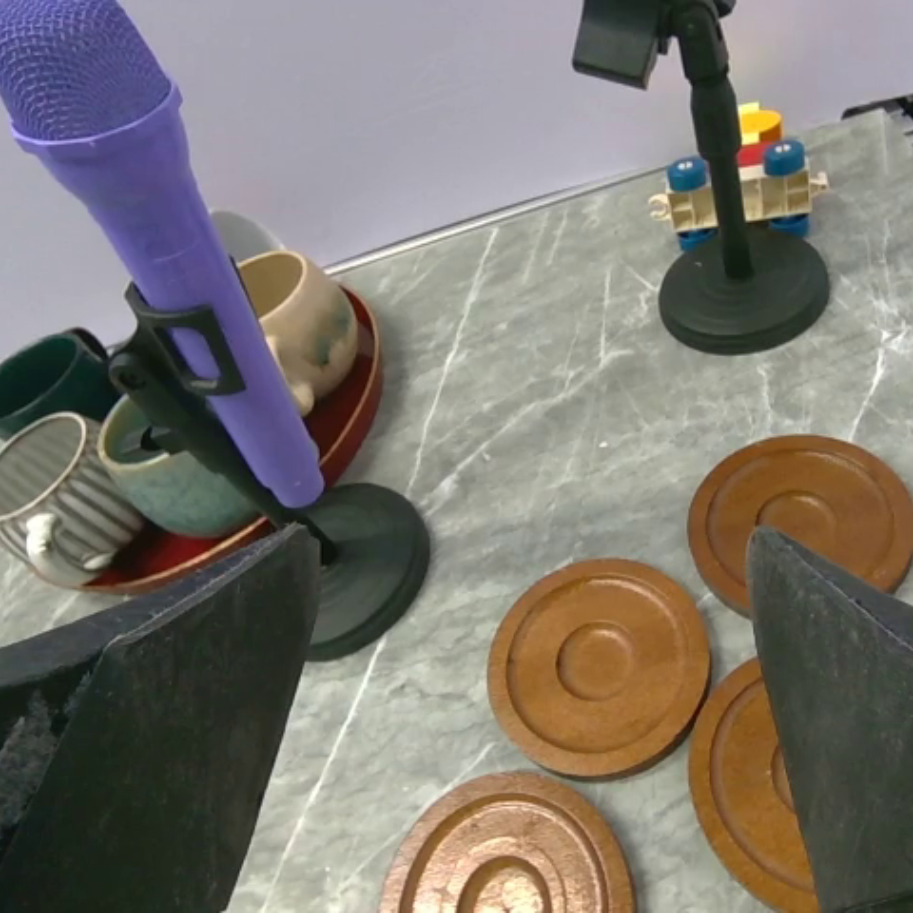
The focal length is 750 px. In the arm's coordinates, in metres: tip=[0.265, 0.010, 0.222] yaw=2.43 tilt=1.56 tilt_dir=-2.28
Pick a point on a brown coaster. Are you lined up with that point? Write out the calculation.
Brown coaster: at (602, 651)
Spot straight below the gripper: (709, 810)
Offset right in the picture ≈ -0.044 m
Offset up in the picture ≈ 0.077 m
Picture right, in the arm's axes = (cos(yaw), sin(yaw)) = (cos(2.43), sin(2.43)) = (-0.757, 0.653)
Picture up, in the arm's axes = (-sin(yaw), cos(yaw)) = (-0.653, -0.757)
Move = offset right · picture right + offset up · picture up = -0.044 · (-0.757, 0.653) + 0.077 · (-0.653, -0.757) = (-0.017, -0.087) m
Goal = tip + move = (0.265, 0.010) + (-0.017, -0.087) = (0.248, -0.077) m
Distance to move = √((-0.017)² + (-0.087)²) = 0.089 m
Lined up (within 0.02 m)? 0.089 ≥ 0.02, so no
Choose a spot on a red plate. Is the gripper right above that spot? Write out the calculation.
Red plate: at (160, 556)
Spot straight below the gripper: (709, 810)
Offset right in the picture ≈ -0.344 m
Offset up in the picture ≈ 0.180 m
Picture right, in the arm's axes = (cos(yaw), sin(yaw)) = (cos(2.43), sin(2.43)) = (-0.757, 0.653)
Picture up, in the arm's axes = (-sin(yaw), cos(yaw)) = (-0.653, -0.757)
Move = offset right · picture right + offset up · picture up = -0.344 · (-0.757, 0.653) + 0.180 · (-0.653, -0.757) = (0.143, -0.361) m
Goal = tip + move = (0.265, 0.010) + (0.143, -0.361) = (0.408, -0.351) m
Distance to move = √(0.143² + (-0.361)²) = 0.388 m
Lined up (within 0.02 m)? 0.388 ≥ 0.02, so no
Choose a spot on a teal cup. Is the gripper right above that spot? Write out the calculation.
Teal cup: at (187, 499)
Spot straight below the gripper: (709, 810)
Offset right in the picture ≈ -0.280 m
Offset up in the picture ≈ 0.178 m
Picture right, in the arm's axes = (cos(yaw), sin(yaw)) = (cos(2.43), sin(2.43)) = (-0.757, 0.653)
Picture up, in the arm's axes = (-sin(yaw), cos(yaw)) = (-0.653, -0.757)
Move = offset right · picture right + offset up · picture up = -0.280 · (-0.757, 0.653) + 0.178 · (-0.653, -0.757) = (0.096, -0.318) m
Goal = tip + move = (0.265, 0.010) + (0.096, -0.318) = (0.361, -0.308) m
Distance to move = √(0.096² + (-0.318)²) = 0.332 m
Lined up (within 0.02 m)? 0.332 ≥ 0.02, so no
